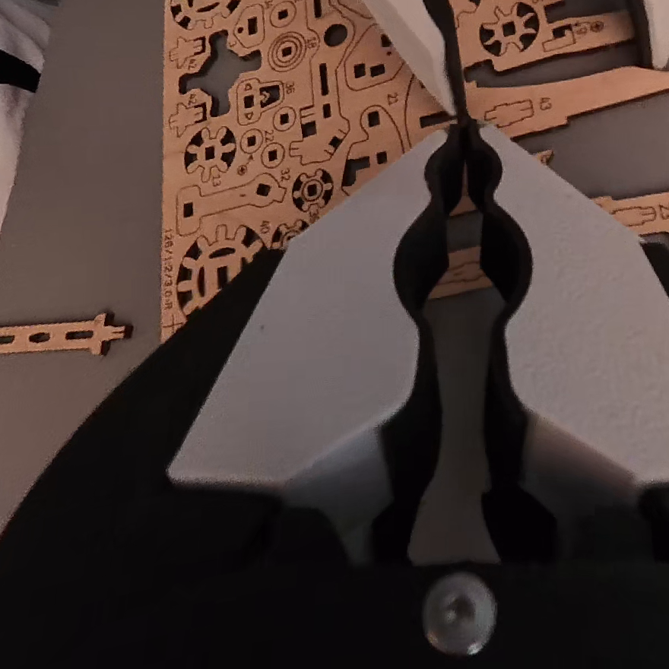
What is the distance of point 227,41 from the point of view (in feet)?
0.633

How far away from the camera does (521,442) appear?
2.87 inches

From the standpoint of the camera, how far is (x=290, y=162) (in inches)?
6.85

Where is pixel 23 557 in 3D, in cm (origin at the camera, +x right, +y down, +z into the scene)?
(-2.8, 1.9, 7.2)

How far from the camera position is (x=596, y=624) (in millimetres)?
53

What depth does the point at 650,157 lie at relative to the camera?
5.06 inches

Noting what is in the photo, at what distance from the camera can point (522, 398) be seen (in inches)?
2.87

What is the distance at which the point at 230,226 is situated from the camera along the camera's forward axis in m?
0.183

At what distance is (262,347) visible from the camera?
0.282 ft

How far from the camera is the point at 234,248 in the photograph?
18.1cm
